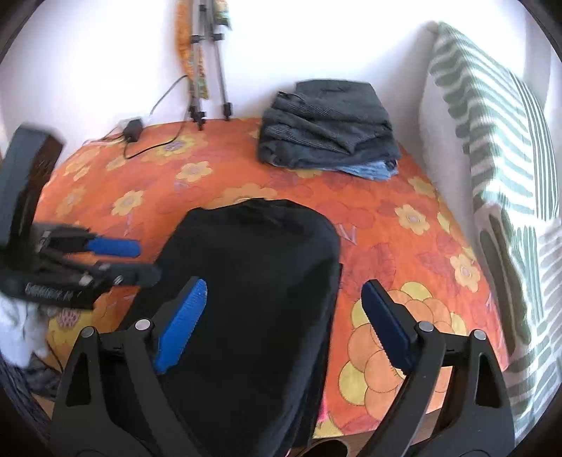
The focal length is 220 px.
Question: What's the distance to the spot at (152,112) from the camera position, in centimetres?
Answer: About 53.3 cm from the camera.

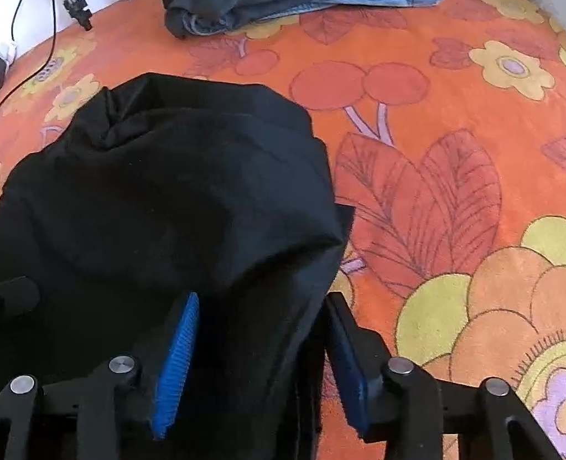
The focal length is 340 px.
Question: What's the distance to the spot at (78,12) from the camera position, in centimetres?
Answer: About 34.6 cm from the camera.

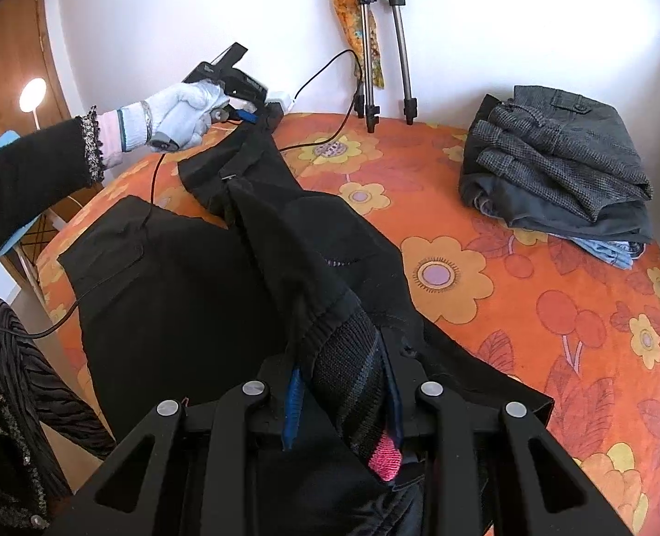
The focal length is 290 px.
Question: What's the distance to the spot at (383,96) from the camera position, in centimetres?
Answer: About 48.1 cm from the camera.

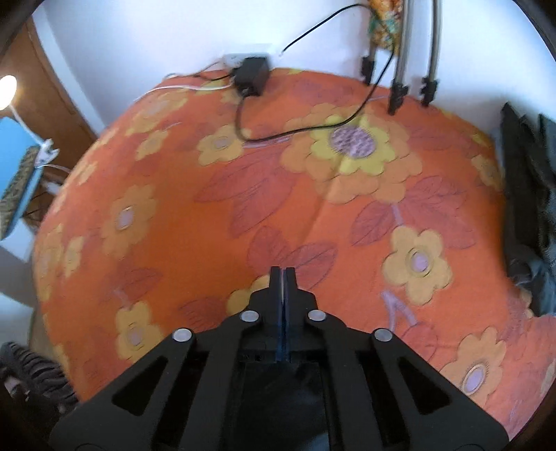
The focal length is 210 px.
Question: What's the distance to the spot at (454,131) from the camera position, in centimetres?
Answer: About 22.2 cm from the camera.

